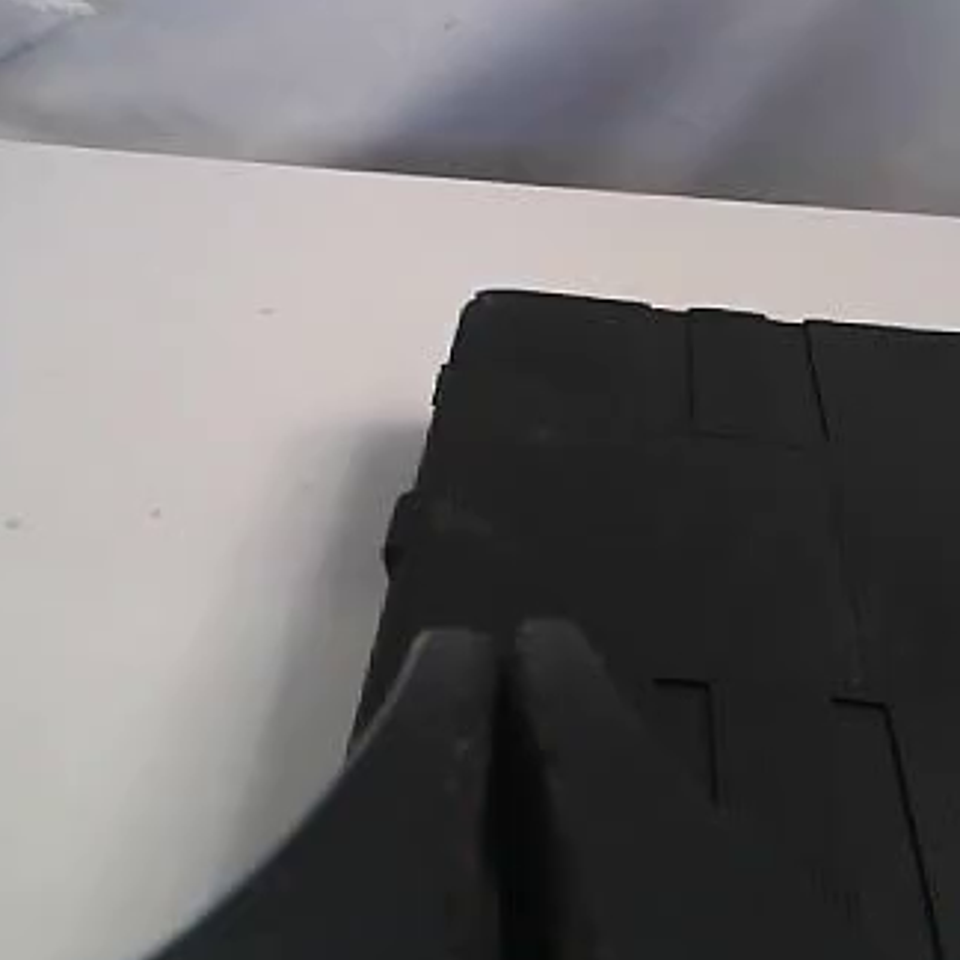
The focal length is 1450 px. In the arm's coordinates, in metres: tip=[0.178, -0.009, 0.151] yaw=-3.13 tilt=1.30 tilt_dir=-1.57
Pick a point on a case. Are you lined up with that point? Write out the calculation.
Case: at (822, 611)
Going straight down, the gripper lands: below the image
Gap right in the image ≈ 0.083 m
Gap up in the image ≈ 0.159 m
Image right, in the arm's axes = (cos(yaw), sin(yaw)) = (cos(-3.13), sin(-3.13)) = (-1.000, -0.012)
Image up, in the arm's axes = (-sin(yaw), cos(yaw)) = (0.012, -1.000)
Move = gap right · image right + gap up · image up = 0.083 · (-1.000, -0.012) + 0.159 · (0.012, -1.000) = (-0.081, -0.160) m
Goal = tip + move = (0.178, -0.009) + (-0.081, -0.160) = (0.097, -0.169) m
Distance to move = √((-0.081)² + (-0.160)²) = 0.179 m
Lined up (within 0.02 m)? 0.179 ≥ 0.02, so no
